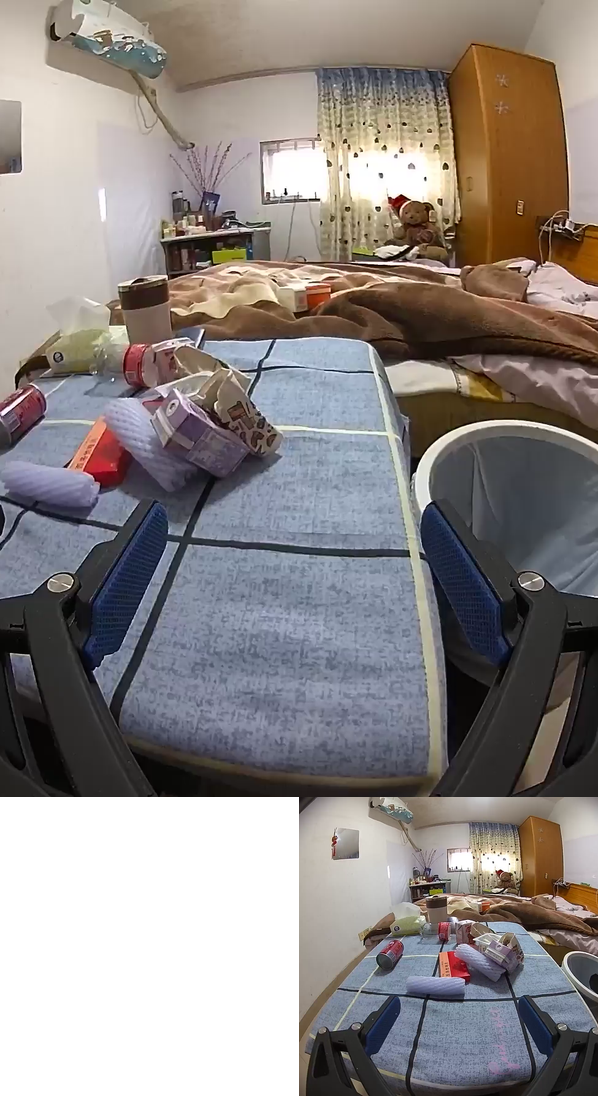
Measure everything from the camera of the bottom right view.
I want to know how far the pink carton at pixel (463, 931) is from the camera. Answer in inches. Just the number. 15.8
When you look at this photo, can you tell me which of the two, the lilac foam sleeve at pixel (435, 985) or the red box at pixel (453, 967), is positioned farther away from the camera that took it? red box
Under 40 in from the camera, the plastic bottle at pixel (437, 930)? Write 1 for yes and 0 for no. 1
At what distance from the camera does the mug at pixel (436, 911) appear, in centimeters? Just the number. 53.1
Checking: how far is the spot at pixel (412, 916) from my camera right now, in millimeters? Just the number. 557
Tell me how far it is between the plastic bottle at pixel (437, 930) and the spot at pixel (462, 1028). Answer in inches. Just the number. 13.3
